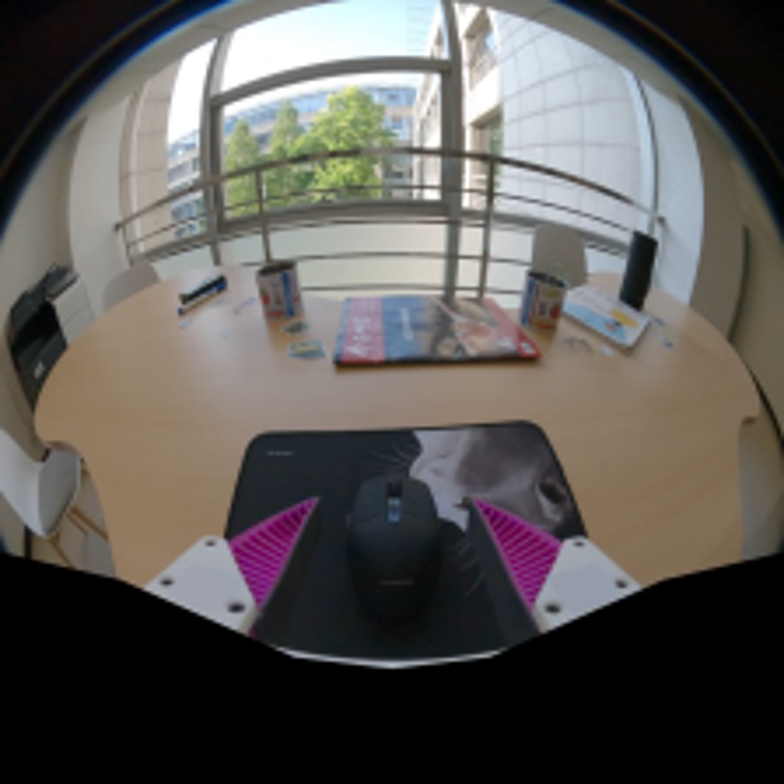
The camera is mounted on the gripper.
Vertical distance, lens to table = 0.221m
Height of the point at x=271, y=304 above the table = 0.030m
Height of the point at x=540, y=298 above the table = 0.057m
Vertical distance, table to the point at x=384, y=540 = 0.041m
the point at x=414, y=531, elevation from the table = 0.041m
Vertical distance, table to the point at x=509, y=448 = 0.000m
